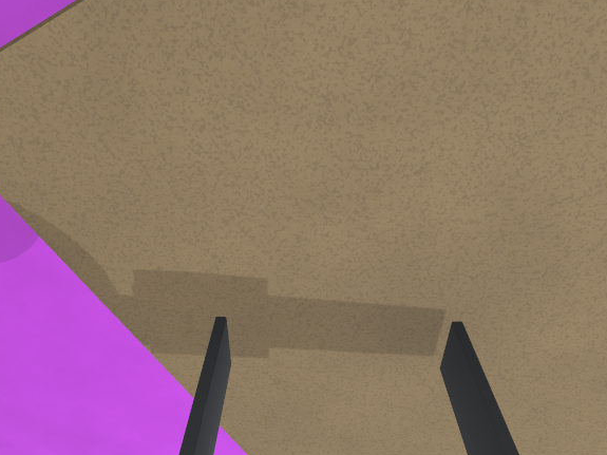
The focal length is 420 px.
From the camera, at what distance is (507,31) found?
0.271ft

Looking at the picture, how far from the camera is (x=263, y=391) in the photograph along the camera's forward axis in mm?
148

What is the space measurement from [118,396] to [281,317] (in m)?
0.205

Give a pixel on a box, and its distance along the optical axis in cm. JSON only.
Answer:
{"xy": [373, 188], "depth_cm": 10.3}

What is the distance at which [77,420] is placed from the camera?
0.294 meters

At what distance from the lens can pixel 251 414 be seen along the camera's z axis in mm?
155

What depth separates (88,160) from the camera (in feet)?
0.332

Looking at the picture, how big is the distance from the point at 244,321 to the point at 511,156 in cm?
8.6

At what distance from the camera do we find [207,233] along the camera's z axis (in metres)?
0.112

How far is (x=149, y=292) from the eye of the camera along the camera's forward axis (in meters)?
0.124

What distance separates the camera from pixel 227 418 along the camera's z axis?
15.7 cm

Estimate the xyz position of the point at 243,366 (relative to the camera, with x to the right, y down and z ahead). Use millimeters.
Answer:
(-20, 46, 141)

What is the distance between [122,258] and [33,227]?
0.079 feet

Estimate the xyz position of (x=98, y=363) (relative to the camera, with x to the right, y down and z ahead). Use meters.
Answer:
(-0.125, 0.083, 0.261)
